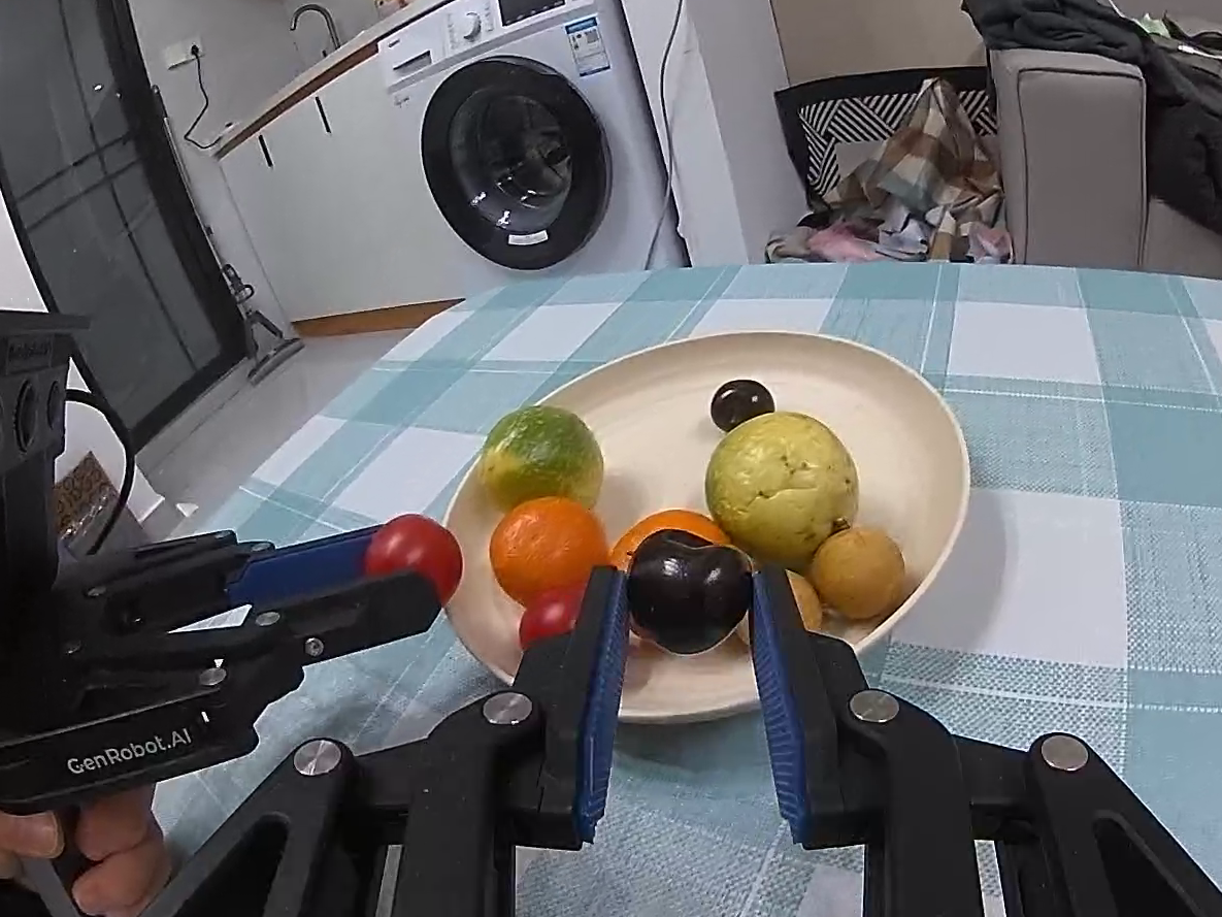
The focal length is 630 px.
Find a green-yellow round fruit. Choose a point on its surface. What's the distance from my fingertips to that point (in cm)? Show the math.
Where the fingertips would meet: at (691, 608), depth: about 12.9 cm
Green-yellow round fruit: at (538, 453), depth: about 22.3 cm
Forward = object depth - fingertip depth = 22.3 - 12.9 = 9.4 cm
Right of the fingertips: about -5.4 cm
Down from the fingertips: about -2.9 cm
Distance = sqrt(forward^2 + right^2 + down^2) = sqrt(9.4^2 + (-5.4)^2 + (-2.9)^2) = 11.2 cm
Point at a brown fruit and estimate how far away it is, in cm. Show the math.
Position in the image: (859, 575)
Edge pixels: (821, 597), (900, 553)
Size in pixels = sqrt((900 - 821)^2 + (597 - 553)^2) = 90 px
True size: about 2.6 cm
Depth = focal length * true size / size in pixels = 630 * 2.6 / 90 = 18.2 cm
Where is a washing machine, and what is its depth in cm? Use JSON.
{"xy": [515, 86], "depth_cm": 106.3}
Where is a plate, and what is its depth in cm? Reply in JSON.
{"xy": [647, 402], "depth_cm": 30.3}
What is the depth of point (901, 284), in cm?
36.0
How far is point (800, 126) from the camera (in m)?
1.405
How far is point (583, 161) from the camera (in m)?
1.111
